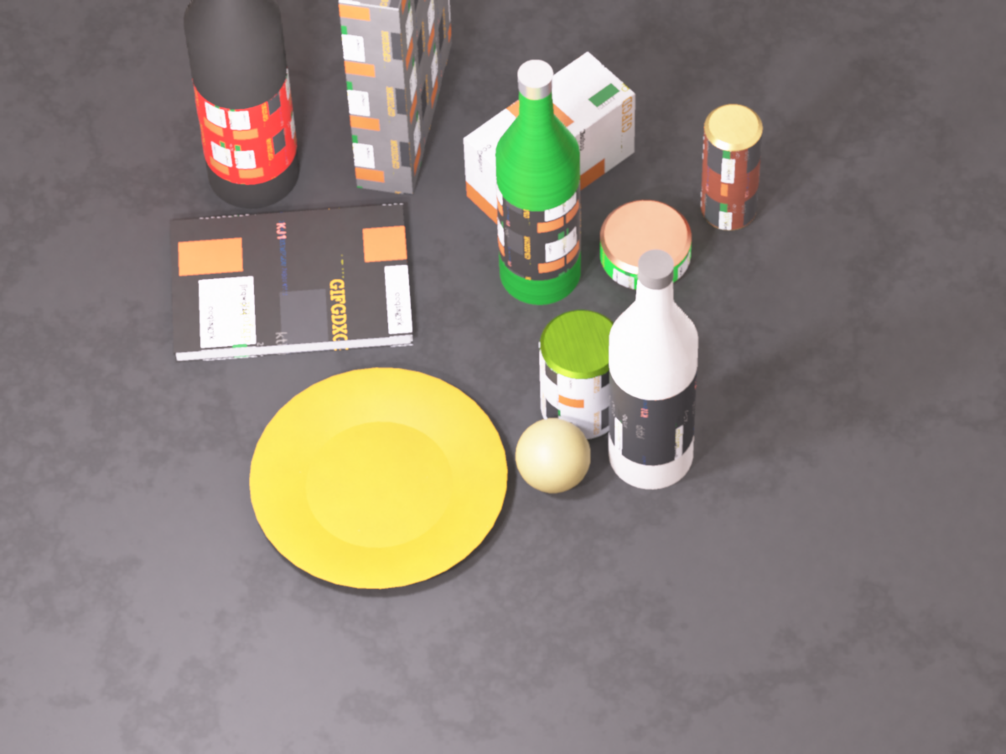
Operator: Along the viewing direction, how far away is the spot at <305, 299>? (Unit: meters) Tell me briefly.
Robot: It's about 3.19 metres away.
Operator: How far is the spot at <305, 299> to the spot at <335, 488>? (Unit: meters) Tell me briefly.
Robot: Estimated: 0.20 metres.
Operator: Can you tell how far the book seen at <289, 283> is from the camera? (Unit: meters) Tell me briefly.
Robot: 3.20 metres from the camera.
